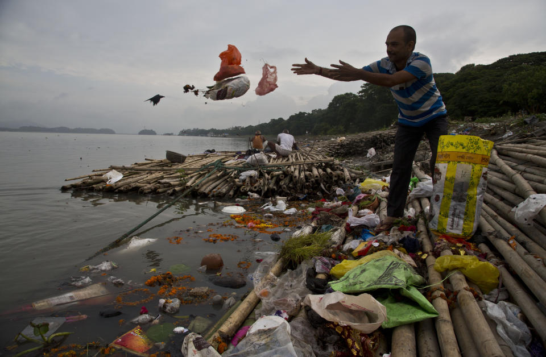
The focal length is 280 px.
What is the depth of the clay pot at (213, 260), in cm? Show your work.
Endpoints: (200, 262), (223, 262)
True span ~ 30.5 cm
Span in the image = 223 - 200 = 23 px
Distance from the camera = focal length * true span / span in the image = 280 * 30.5 / 23 = 371.3 cm
